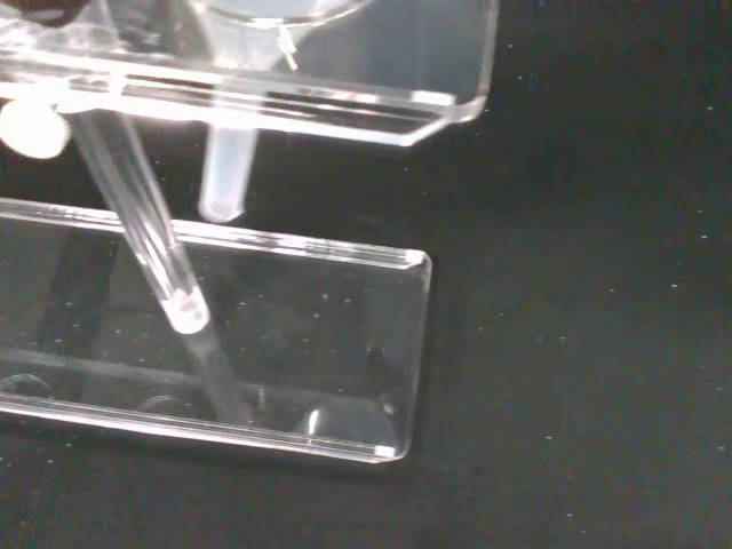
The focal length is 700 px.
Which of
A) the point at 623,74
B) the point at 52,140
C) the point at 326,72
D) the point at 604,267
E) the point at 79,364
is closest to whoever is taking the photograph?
the point at 326,72

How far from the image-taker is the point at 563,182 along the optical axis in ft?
1.121

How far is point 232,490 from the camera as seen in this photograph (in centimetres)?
26.6

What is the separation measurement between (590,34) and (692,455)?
239mm

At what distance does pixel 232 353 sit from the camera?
29.1cm

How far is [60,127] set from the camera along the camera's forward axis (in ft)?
0.506

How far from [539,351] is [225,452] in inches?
5.30

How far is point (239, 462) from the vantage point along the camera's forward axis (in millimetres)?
271

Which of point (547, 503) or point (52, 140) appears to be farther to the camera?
point (547, 503)

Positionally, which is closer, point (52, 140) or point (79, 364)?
point (52, 140)

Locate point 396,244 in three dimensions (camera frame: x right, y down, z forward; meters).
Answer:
(0.012, -0.014, 0.323)

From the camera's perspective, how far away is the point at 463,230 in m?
0.327

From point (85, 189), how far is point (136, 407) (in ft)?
0.385

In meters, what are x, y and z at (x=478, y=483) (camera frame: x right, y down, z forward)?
(0.042, 0.080, 0.268)

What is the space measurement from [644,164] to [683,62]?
80 millimetres

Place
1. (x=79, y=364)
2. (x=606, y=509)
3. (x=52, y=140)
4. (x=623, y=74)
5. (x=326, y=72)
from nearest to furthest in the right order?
1. (x=326, y=72)
2. (x=52, y=140)
3. (x=606, y=509)
4. (x=79, y=364)
5. (x=623, y=74)

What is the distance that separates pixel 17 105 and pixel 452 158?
0.762ft

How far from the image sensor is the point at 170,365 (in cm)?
28.9

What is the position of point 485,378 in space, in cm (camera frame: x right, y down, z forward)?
(4.8, 4.3, 28.9)

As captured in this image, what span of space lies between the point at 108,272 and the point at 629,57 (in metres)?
0.294

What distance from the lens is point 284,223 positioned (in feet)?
1.075

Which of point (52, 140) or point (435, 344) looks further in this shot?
point (435, 344)

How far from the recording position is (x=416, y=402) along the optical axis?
0.284 metres
